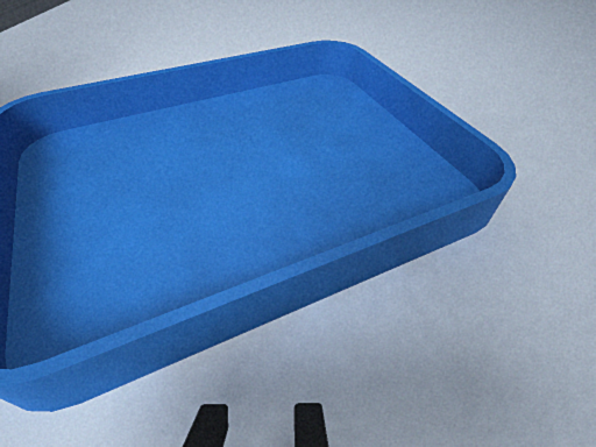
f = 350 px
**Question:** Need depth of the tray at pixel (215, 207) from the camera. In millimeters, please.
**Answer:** Maybe 203 mm.

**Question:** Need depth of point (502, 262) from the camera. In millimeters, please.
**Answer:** Maybe 183 mm.

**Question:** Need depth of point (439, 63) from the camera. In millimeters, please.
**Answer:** Maybe 337 mm.

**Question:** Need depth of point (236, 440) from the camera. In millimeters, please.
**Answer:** Maybe 129 mm.

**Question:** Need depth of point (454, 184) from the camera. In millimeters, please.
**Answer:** Maybe 218 mm.

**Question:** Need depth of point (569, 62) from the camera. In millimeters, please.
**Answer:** Maybe 341 mm.

